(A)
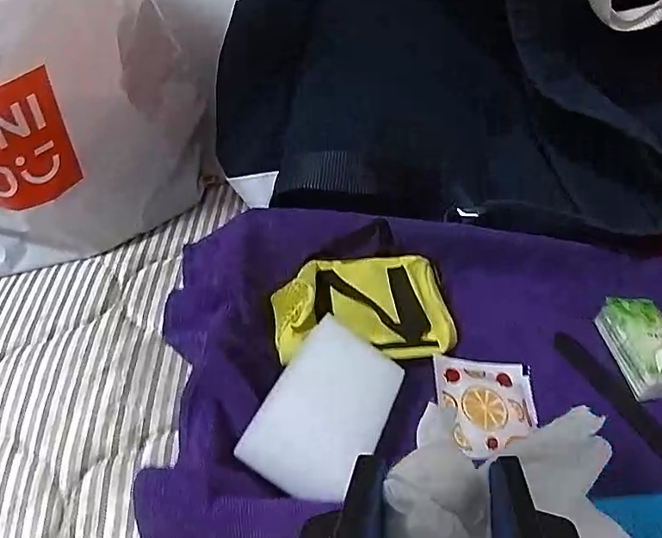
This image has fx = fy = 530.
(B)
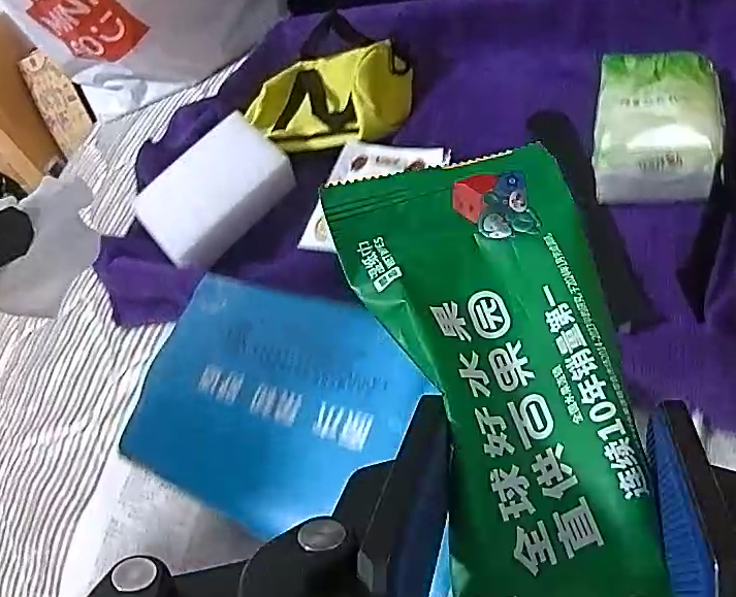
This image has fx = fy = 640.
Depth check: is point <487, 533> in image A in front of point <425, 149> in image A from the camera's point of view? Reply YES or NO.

YES

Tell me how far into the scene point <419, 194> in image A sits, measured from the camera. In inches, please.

14.2

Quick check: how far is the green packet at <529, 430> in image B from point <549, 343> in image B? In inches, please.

0.7

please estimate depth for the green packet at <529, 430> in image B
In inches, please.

4.5

